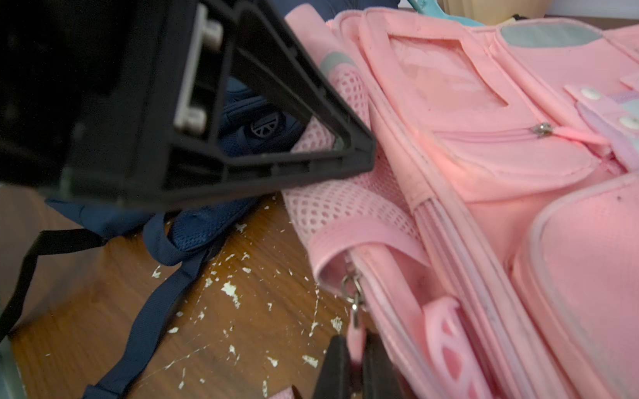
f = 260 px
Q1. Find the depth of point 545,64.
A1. 19.2 cm from the camera.

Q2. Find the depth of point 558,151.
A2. 13.0 cm from the camera.

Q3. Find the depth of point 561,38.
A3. 21.3 cm from the camera.

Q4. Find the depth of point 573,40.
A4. 21.1 cm from the camera.

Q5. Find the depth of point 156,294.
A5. 23.5 cm from the camera.

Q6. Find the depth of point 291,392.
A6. 18.1 cm from the camera.

